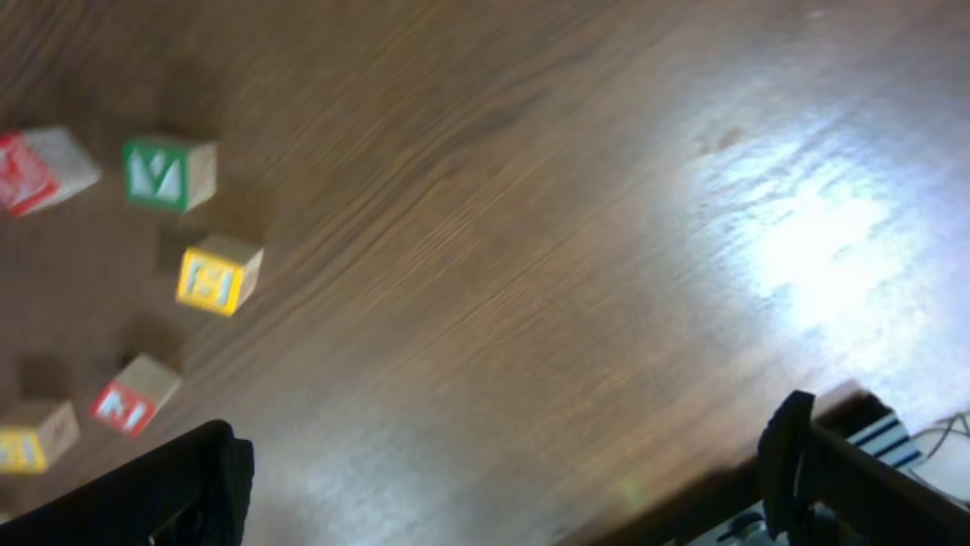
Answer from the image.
Q1. Scanning the image right to left, which of the yellow-faced cube located at [223, 260] or the yellow block located at [25, 461] would the arm reach last?
A1. The yellow block

Q2. Would the green-faced cube located at [170, 161] be left of centre in a horizontally flipped copy of this image?
A2. No

Q3. If a robot correctly reported which side of the yellow-faced cube located at [223, 260] the yellow block located at [25, 461] is on, what did it report, right or left?
A3. Left

Q4. If the image is read out row by row starting from the top, is the yellow-faced cube located at [223, 260] reached before the green-faced cube located at [170, 161]?
A4. No

